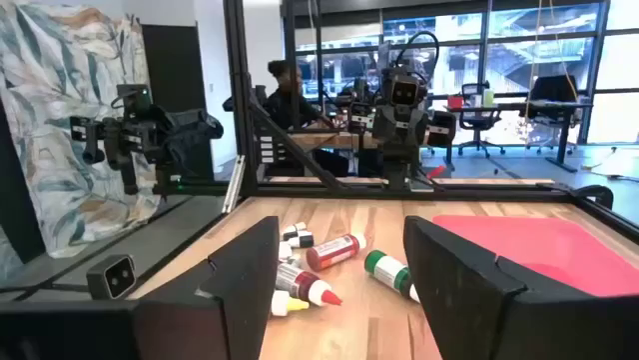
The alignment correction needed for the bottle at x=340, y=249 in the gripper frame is 2.3 centimeters to the right and 20.9 centimeters down.
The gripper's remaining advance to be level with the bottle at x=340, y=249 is 32.0 centimeters.
